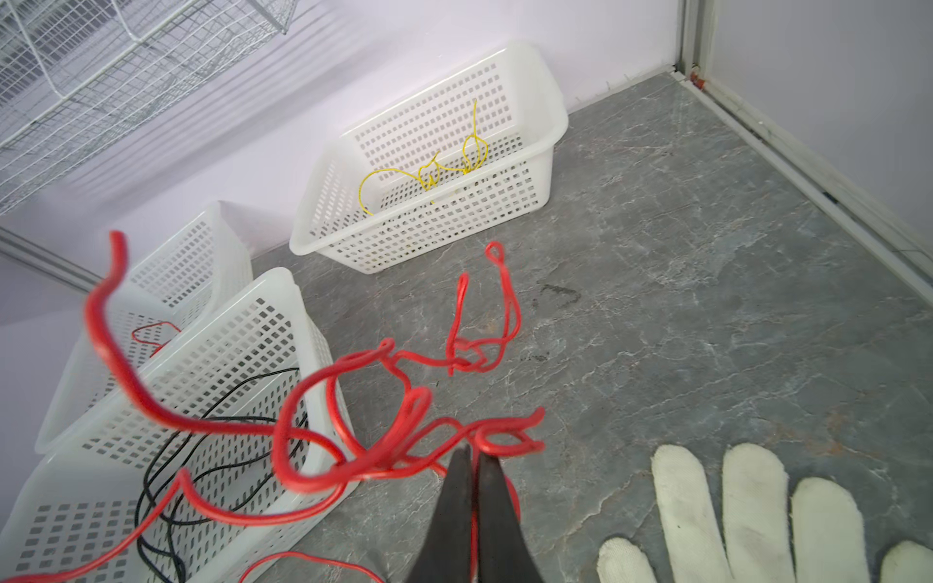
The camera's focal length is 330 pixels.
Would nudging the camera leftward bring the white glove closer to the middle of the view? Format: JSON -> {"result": "no"}
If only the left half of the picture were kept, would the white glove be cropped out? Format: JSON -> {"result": "yes"}
